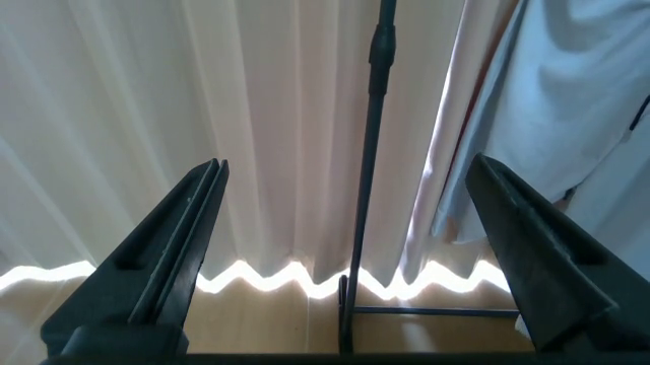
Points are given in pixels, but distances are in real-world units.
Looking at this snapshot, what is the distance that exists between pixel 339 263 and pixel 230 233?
1.125 feet

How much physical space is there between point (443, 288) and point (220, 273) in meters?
0.725

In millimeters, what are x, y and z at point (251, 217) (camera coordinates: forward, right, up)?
(879, -180, -92)

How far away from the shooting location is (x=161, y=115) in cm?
65.9

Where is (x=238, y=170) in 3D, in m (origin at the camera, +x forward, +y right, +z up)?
(0.760, -0.185, 0.028)

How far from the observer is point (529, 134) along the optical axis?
638 millimetres

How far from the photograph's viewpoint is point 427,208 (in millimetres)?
801

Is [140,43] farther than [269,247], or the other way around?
[269,247]

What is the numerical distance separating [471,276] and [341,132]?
2.309 ft

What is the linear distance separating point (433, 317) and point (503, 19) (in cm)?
83.9

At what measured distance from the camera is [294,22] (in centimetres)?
56.7

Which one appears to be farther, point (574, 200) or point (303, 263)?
point (303, 263)

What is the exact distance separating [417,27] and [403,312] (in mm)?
817

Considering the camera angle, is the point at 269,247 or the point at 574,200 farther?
the point at 269,247

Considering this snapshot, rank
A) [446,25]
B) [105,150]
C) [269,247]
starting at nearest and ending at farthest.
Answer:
[446,25] < [105,150] < [269,247]

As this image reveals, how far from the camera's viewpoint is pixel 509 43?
1.825ft

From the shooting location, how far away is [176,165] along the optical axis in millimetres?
744

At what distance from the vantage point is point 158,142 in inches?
27.51

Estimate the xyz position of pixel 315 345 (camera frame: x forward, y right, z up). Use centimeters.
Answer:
(95.2, -1.0, -47.0)

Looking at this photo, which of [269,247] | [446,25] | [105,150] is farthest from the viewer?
[269,247]

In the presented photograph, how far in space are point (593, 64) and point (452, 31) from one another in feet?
0.796

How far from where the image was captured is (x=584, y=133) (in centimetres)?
60.2

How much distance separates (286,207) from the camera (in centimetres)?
87.9
